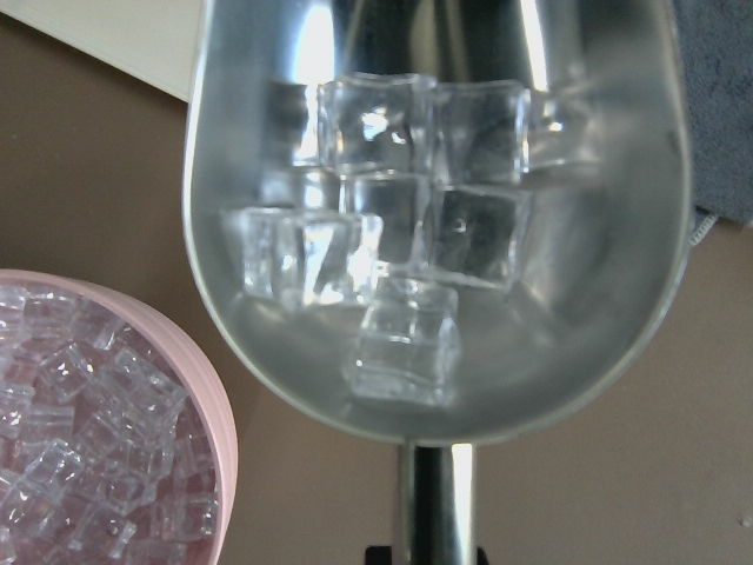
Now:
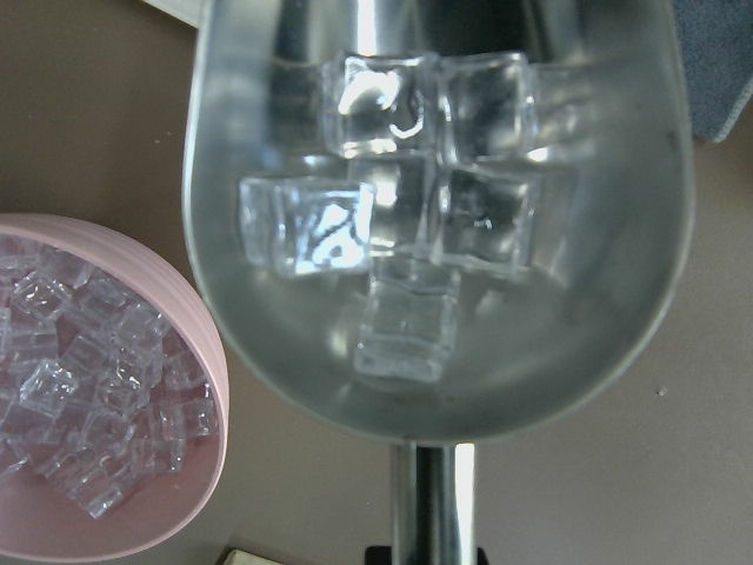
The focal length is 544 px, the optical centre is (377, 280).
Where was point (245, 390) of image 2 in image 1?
[260, 501]
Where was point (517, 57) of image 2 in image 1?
moved
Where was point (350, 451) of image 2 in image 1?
out of view
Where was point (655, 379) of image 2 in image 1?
[735, 507]
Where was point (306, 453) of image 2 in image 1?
out of view
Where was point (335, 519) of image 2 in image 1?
out of view
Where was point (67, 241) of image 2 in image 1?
[94, 290]
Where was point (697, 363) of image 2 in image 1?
out of view
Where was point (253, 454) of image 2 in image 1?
out of view
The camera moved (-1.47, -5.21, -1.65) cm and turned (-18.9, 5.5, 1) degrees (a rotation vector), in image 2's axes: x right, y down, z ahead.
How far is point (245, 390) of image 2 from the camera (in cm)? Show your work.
In image 1: (260, 501)
Lens distortion: small
Without the rotation = (260, 501) rotated by (18.9, -5.5, -1) degrees = (217, 316)
Parallax in y = 316 − 390 = -74 px
Pixels from centre = 316 − 280 = 36 px
Depth = (focal length × move down − pixels from centre × move ahead) / parallax = (544 × (-5.21) − 36 × (-1.65)) / (-74) = (-2834.24 − (-59.4)) / (-74) = -2774.84 / (-74) = 37.5 cm
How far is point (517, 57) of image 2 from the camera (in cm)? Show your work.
In image 1: it moved, so can't triangulate
Estimated depth ≈ 10.3 cm
